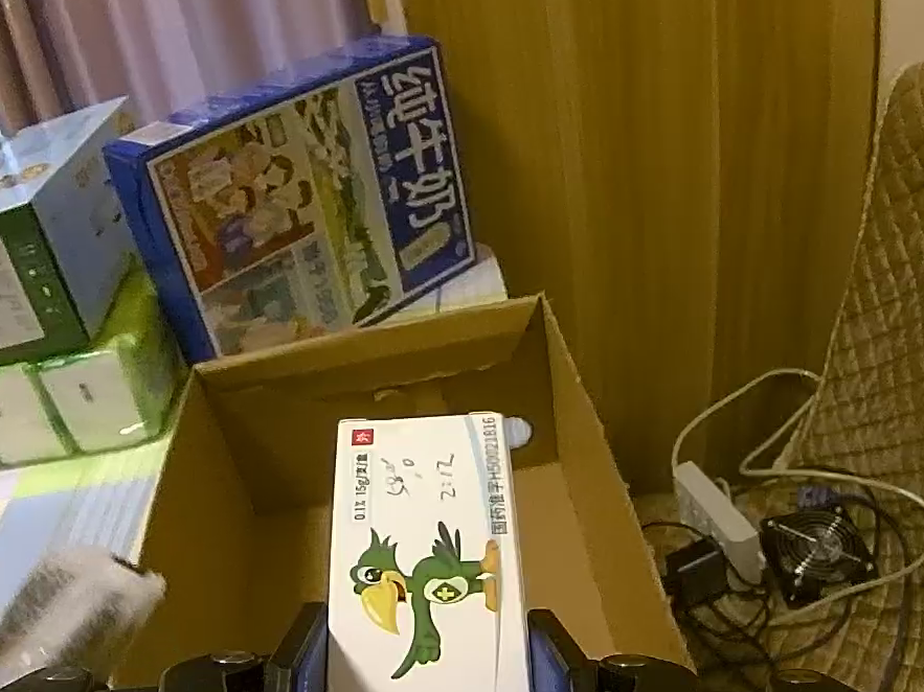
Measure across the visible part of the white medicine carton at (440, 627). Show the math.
Physical span ≈ 3.5 cm
Opposite edges: (329, 627), (525, 627)
Apparent span = 525 - 329 = 196 px
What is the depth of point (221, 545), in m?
0.444
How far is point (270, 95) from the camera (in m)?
0.550
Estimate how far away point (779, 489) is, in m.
0.889
